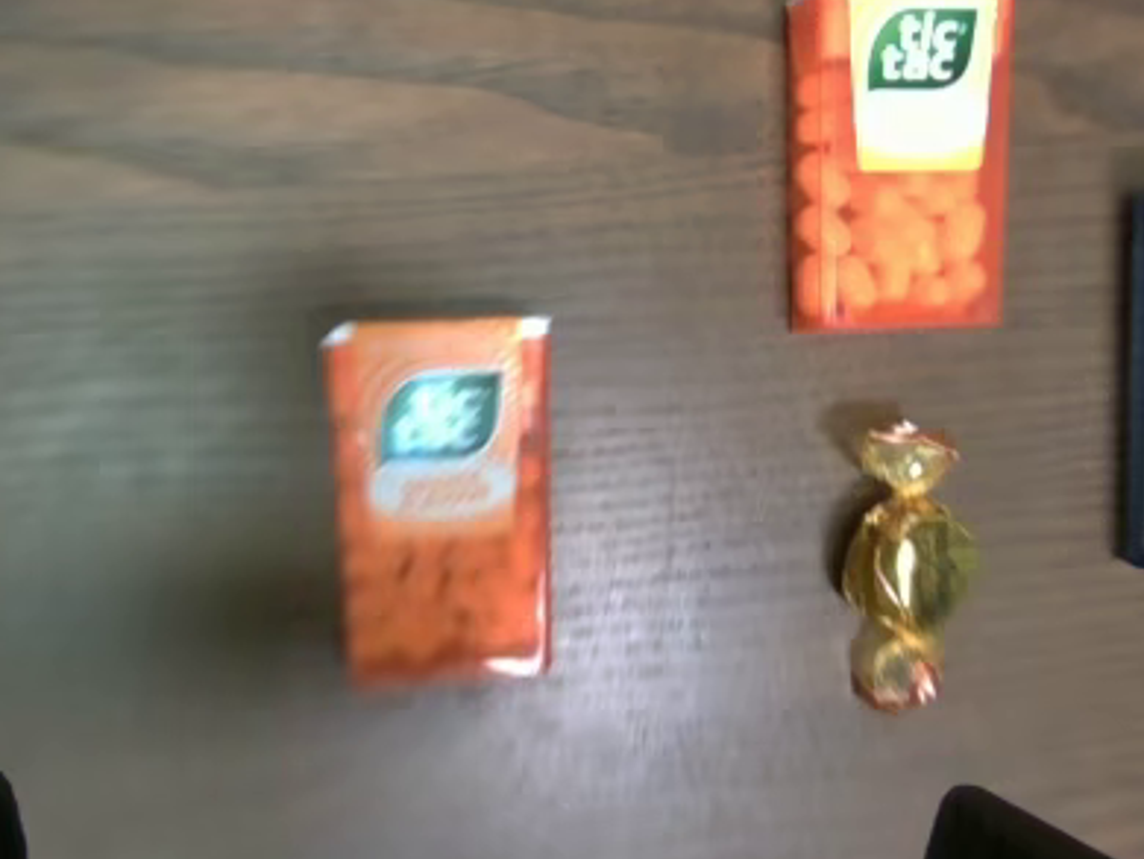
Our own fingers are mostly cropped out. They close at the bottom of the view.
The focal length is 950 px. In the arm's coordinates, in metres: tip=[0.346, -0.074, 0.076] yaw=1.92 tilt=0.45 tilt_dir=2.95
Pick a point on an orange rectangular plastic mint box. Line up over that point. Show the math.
Orange rectangular plastic mint box: at (896, 21)
Spot straight below the gripper: (383, 654)
Gap right in the picture ~ 0.087 m
Gap up in the picture ~ 0.110 m
Picture right, in the arm's axes = (cos(yaw), sin(yaw)) = (cos(1.92), sin(1.92)) = (-0.342, 0.940)
Picture up, in the arm's axes = (-sin(yaw), cos(yaw)) = (-0.940, -0.342)
Move = gap right * picture right + gap up * picture up = 0.087 * (-0.342, 0.940) + 0.110 * (-0.940, -0.342) = (-0.133, 0.044) m
Target = tip + move = (0.346, -0.074) + (-0.133, 0.044) = (0.213, -0.030) m
Distance to move = sqrt((-0.133)**2 + 0.044**2) = 0.140 m
Lined up already (within 0.02 m)? 0.140 >= 0.02, so no
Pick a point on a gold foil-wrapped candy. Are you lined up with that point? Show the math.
Gold foil-wrapped candy: at (907, 573)
Spot straight below the gripper: (383, 654)
Gap right in the picture ~ 0.097 m
Gap up in the picture ~ 0.013 m
Picture right, in the arm's axes = (cos(yaw), sin(yaw)) = (cos(1.92), sin(1.92)) = (-0.342, 0.940)
Picture up, in the arm's axes = (-sin(yaw), cos(yaw)) = (-0.940, -0.342)
Move = gap right * picture right + gap up * picture up = 0.097 * (-0.342, 0.940) + 0.013 * (-0.940, -0.342) = (-0.045, 0.087) m
Target = tip + move = (0.346, -0.074) + (-0.045, 0.087) = (0.301, 0.013) m
Distance to move = sqrt((-0.045)**2 + 0.087**2) = 0.098 m
Lined up (within 0.02 m)? 0.098 >= 0.02, so no
